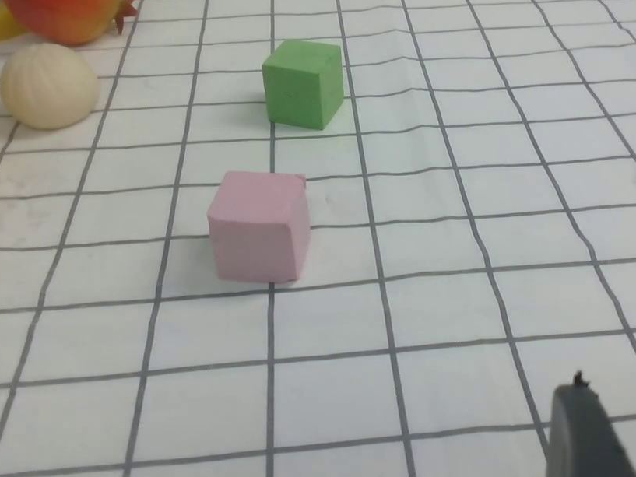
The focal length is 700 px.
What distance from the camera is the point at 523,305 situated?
287 mm

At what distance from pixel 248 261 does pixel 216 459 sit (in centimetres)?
8.8

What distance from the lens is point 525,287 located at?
0.966 ft

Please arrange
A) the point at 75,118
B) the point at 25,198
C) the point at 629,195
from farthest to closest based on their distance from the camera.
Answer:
the point at 75,118
the point at 25,198
the point at 629,195

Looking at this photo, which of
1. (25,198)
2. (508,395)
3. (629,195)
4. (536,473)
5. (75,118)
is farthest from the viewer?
(75,118)

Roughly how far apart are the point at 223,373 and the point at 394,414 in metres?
0.069

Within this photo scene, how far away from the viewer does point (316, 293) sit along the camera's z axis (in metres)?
0.305

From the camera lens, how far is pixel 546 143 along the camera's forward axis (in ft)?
1.214

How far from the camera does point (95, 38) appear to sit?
0.490 m

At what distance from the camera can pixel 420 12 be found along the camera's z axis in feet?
1.626

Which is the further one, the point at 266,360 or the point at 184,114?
the point at 184,114

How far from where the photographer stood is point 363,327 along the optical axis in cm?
28.8

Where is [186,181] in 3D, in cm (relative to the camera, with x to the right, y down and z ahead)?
(-6.7, -2.9, 37.4)

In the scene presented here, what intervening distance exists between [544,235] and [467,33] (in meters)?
0.203

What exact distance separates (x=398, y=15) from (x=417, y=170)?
0.177 metres

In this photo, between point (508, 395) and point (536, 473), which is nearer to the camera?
point (536, 473)

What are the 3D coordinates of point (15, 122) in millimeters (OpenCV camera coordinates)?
(-172, -66, 426)

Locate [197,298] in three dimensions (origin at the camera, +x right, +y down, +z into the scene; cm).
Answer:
(-5.2, 2.6, 31.0)

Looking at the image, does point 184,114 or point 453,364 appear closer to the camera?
point 453,364

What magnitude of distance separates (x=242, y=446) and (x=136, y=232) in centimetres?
13.5

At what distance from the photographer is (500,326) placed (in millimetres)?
280

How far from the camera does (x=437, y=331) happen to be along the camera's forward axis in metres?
0.282

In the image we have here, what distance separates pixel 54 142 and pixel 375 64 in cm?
19.5
